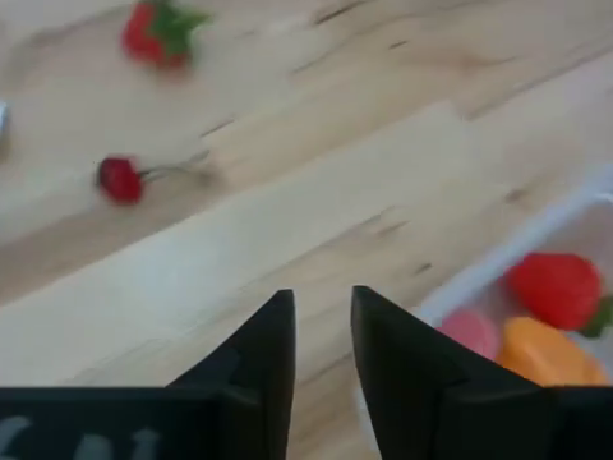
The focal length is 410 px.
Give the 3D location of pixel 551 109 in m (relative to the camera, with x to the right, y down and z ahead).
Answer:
(0.158, -0.078, 0.276)

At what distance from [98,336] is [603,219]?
0.962ft

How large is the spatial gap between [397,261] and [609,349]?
13.0 cm

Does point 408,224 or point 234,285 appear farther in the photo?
point 408,224

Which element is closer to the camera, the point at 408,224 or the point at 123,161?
the point at 123,161

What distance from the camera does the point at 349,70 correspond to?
0.825 ft

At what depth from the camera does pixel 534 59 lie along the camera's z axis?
0.285 m

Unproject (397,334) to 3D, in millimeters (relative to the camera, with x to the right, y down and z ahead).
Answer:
(17, 19, 78)

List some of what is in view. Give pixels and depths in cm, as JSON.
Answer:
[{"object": "red strawberry", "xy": [153, 30], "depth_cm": 20.0}, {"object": "small red cherry", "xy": [120, 178], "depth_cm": 18.9}]

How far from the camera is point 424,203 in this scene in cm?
23.8

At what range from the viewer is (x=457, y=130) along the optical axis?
0.256 metres

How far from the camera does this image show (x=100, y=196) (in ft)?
0.657

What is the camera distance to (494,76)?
274 millimetres

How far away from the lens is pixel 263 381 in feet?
0.196

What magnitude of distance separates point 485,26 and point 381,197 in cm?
15.1

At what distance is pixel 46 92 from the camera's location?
20.9cm

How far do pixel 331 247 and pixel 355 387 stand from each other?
0.071 m
